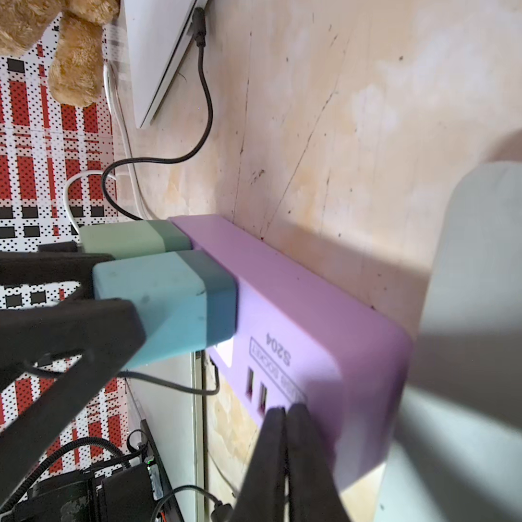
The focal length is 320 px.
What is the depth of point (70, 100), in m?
0.456
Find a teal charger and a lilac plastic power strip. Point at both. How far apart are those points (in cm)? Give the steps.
Teal charger: pixel (179, 289), depth ~ 11.5 cm
Lilac plastic power strip: pixel (314, 349), depth ~ 9.2 cm
Difference across the image ~ 4.8 cm
Depth difference = 11.5 - 9.2 = 2.3 cm
Distance = sqrt(difference across the image**2 + depth difference**2) = sqrt(4.8**2 + 2.3**2) = 5.3 cm
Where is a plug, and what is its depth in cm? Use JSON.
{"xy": [199, 21], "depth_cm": 19.9}
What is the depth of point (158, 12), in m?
0.251
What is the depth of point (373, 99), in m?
0.107
